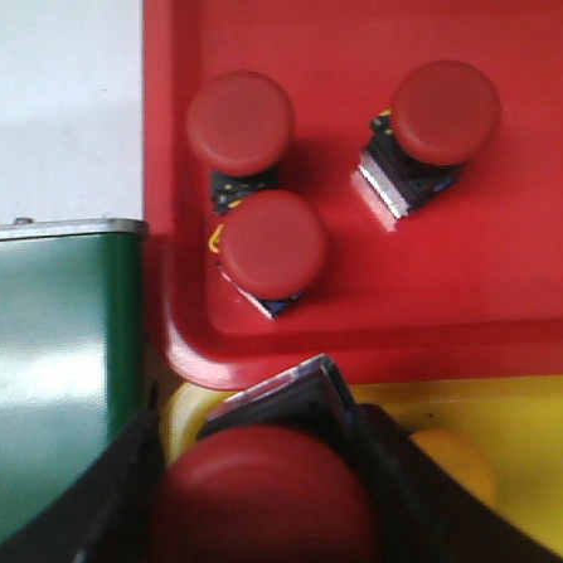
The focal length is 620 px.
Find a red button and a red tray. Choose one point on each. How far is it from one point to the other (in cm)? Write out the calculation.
Red button: at (239, 125), depth ≈ 21.8 cm
Red tray: at (528, 270), depth ≈ 28.3 cm
Gap in the image plane ≈ 13.8 cm
Depth gap = 28.3 - 21.8 = 6.5 cm
Total distance = sqrt(gap in the image plane^2 + depth gap^2) = sqrt(13.8^2 + 6.5^2) = 15.3 cm
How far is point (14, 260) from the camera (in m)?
0.22
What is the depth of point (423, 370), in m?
0.25
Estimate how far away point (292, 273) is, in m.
0.21
